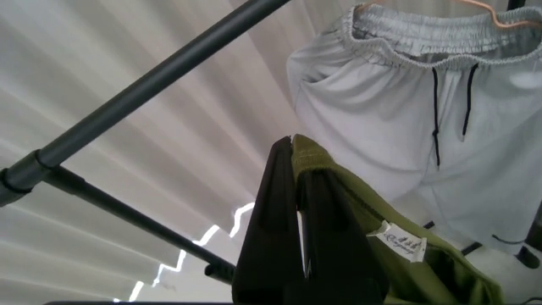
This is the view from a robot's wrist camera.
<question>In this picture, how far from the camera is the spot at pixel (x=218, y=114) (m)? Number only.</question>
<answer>1.075</answer>
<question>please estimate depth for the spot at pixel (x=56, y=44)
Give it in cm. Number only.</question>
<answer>74.8</answer>
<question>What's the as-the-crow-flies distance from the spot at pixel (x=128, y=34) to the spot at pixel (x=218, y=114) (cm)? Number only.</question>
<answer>40.5</answer>
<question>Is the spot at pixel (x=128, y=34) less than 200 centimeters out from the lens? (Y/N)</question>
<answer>Y</answer>
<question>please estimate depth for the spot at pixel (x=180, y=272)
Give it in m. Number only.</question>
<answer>1.513</answer>
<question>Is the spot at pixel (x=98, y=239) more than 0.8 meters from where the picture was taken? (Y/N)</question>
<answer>Y</answer>
